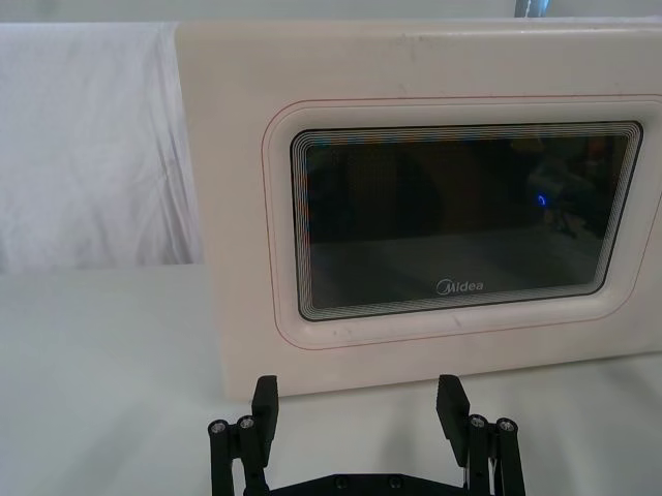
Measured from the camera, the farther of the spot at pixel x=465, y=317 and the spot at pixel x=117, y=366 is the spot at pixel x=117, y=366.
Measured from the camera, the farther of the spot at pixel x=527, y=312 and the spot at pixel x=137, y=121 is the spot at pixel x=137, y=121.
Measured from the camera, the farther of the spot at pixel x=25, y=125 and the spot at pixel x=575, y=277 is the spot at pixel x=25, y=125.
